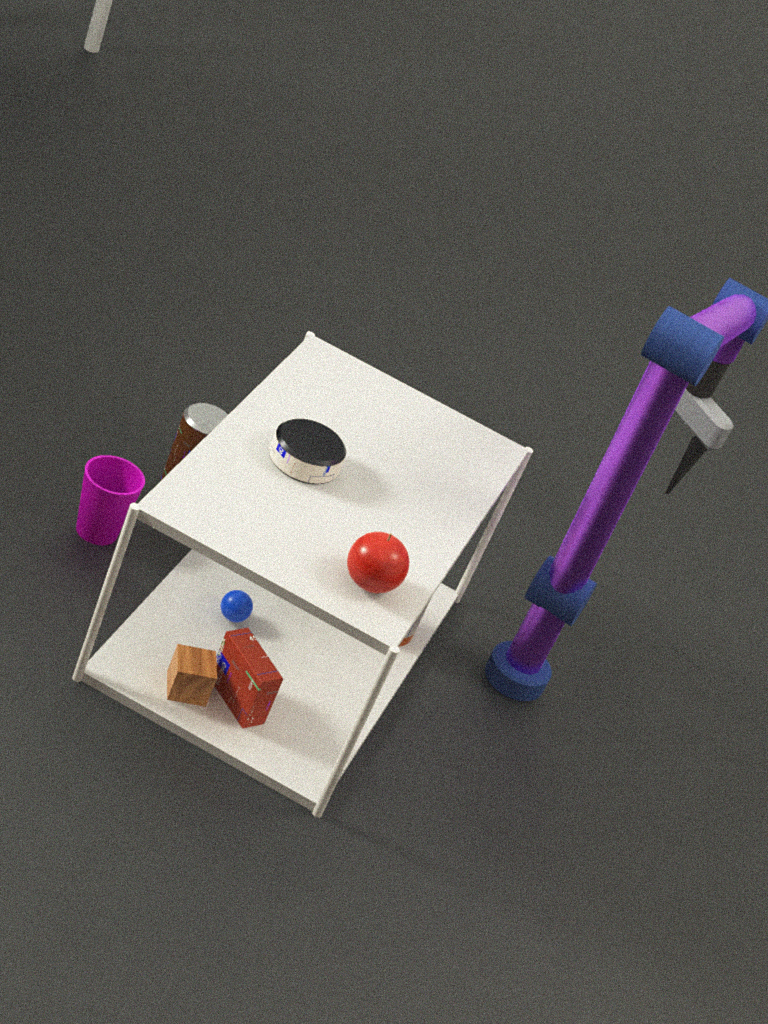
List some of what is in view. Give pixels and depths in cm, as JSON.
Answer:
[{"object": "cube", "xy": [191, 675], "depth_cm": 209.3}, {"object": "can", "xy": [307, 451], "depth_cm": 208.8}]

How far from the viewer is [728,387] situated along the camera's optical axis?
126.22 inches

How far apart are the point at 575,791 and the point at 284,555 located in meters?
0.524

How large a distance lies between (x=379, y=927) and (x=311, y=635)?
437mm

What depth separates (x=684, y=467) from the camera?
2506 mm

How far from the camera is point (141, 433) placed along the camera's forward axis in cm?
251.7

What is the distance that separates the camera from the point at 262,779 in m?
2.080

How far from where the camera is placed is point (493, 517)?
2.380 m

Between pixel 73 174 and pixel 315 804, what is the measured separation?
135.2 centimetres

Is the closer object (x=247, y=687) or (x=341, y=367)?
(x=247, y=687)

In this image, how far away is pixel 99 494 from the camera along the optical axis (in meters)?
2.247

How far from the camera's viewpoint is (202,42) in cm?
357.0

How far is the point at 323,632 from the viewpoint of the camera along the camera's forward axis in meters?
2.301

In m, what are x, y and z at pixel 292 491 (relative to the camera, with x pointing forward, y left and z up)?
(2.079, 0.103, 0.023)

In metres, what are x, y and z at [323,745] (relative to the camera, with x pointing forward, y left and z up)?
(2.143, 0.070, -0.272)

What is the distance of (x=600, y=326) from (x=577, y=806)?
120.8cm

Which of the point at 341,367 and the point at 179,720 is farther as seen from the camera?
the point at 341,367

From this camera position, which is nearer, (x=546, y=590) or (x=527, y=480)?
(x=546, y=590)
